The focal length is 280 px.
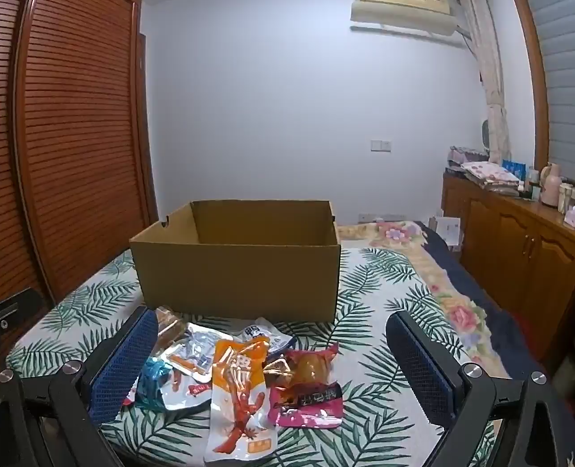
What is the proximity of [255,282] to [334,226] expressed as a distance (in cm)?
15.4

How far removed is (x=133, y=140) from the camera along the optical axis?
1.164 m

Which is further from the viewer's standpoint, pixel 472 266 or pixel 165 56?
pixel 165 56

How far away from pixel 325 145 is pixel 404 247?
116.3cm

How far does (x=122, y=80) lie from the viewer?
1.000 m

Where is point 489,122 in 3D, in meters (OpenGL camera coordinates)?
(1.551, 0.828, -1.537)

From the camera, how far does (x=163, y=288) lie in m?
0.391

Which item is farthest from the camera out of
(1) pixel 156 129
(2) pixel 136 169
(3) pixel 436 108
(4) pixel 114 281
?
(1) pixel 156 129

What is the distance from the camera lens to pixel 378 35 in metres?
1.729

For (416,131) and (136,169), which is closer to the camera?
(136,169)

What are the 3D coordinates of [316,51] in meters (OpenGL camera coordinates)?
(0.253, 1.451, -1.830)

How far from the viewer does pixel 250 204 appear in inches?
22.61

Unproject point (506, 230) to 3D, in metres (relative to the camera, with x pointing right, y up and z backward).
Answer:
(1.292, 0.016, -1.236)

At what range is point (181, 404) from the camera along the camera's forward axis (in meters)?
0.226

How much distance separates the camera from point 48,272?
660 millimetres

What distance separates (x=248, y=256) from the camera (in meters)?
0.353

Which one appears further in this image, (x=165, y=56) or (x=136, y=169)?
(x=165, y=56)

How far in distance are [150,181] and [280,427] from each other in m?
2.389

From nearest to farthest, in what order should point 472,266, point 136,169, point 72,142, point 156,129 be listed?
point 72,142, point 136,169, point 472,266, point 156,129

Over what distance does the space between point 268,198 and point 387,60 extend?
156.8cm

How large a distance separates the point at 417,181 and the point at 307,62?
4.394ft

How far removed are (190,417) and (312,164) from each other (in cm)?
210.9

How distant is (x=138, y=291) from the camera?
1.502 ft
